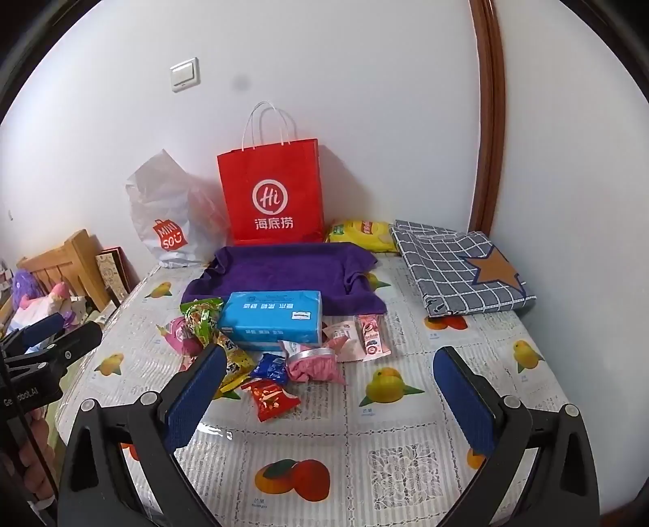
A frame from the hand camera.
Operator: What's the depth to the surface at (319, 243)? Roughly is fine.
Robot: 23 inches.
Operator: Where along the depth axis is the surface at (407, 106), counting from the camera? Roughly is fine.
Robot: 20 inches.
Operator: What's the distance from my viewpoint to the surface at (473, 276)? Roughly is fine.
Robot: 19 inches.
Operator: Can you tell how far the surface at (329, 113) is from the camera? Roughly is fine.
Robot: 20 inches.
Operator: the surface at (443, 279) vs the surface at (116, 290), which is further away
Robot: The surface at (116, 290).
